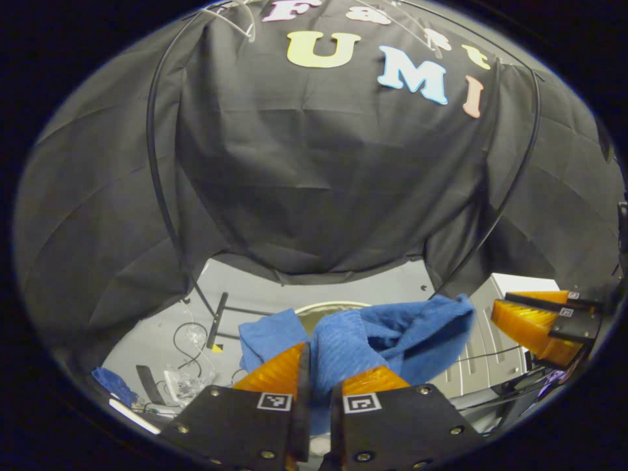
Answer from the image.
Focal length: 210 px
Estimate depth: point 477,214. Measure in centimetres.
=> 83.0 cm
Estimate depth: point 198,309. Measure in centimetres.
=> 96.8 cm
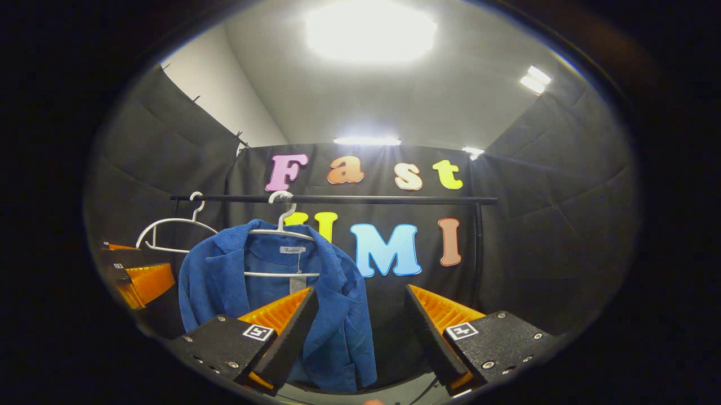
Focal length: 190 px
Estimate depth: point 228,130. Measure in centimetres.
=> 99.1 cm
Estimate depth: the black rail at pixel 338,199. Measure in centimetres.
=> 33.8 cm
